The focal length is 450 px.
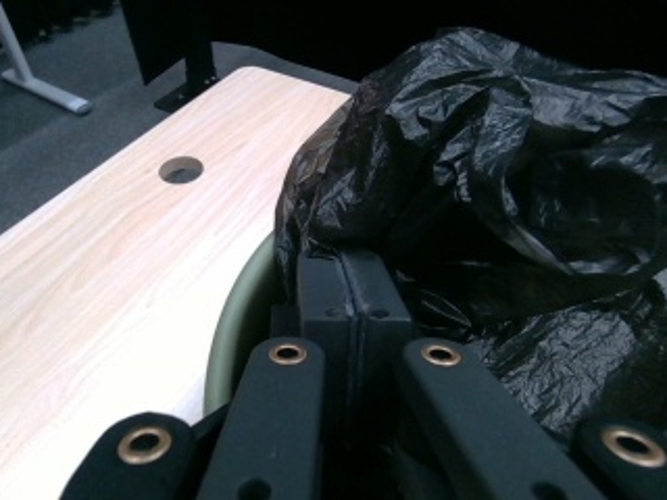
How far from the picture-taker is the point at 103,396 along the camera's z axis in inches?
12.80

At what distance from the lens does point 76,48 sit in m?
2.076

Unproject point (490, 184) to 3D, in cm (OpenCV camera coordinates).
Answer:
(3.4, -1.4, 10.1)

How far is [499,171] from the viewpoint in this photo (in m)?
0.102

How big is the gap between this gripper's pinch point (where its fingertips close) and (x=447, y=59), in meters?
0.067

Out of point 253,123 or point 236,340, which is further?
point 253,123

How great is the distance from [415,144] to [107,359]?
0.332 meters

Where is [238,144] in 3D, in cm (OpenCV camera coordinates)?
(-11.5, -12.7, 53.8)

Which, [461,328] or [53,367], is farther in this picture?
[53,367]

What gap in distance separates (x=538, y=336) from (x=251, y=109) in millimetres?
549

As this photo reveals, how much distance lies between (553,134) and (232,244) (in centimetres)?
35.9

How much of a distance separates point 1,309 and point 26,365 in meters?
0.068

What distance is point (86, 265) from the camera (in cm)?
40.4

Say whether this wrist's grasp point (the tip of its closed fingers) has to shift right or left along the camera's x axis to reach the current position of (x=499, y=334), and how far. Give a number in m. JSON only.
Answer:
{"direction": "right", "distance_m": 0.038}

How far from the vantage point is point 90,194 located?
466 millimetres

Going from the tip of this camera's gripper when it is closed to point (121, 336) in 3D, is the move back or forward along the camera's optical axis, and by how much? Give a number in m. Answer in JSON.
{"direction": "forward", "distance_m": 0.245}

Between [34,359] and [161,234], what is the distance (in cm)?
15.6

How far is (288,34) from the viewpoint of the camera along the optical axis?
1.387 meters

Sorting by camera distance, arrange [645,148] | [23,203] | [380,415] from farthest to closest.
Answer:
[23,203], [645,148], [380,415]

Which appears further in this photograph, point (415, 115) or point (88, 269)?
point (88, 269)

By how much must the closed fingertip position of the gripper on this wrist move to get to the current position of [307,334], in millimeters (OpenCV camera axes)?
(-5, 8, -32)

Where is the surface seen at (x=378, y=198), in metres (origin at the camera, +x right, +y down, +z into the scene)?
(0.010, -0.012, 0.108)

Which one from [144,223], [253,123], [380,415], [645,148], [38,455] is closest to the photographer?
[380,415]

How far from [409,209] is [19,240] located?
0.447 metres

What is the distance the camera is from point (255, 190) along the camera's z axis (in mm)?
487

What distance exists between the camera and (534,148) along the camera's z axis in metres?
0.108

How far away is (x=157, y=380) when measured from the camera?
0.337 metres
